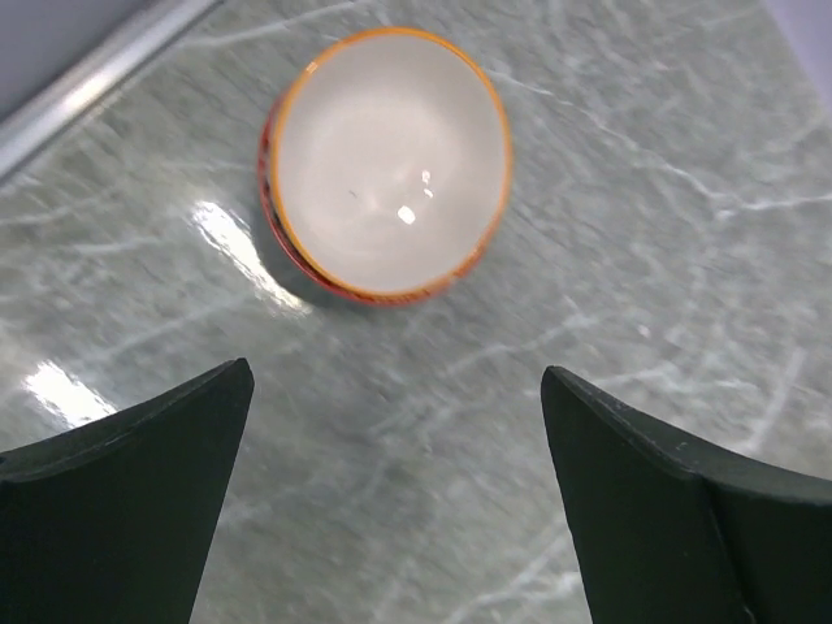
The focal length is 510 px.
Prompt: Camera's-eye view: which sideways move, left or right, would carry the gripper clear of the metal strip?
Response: right

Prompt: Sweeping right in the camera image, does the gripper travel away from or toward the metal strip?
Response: away from

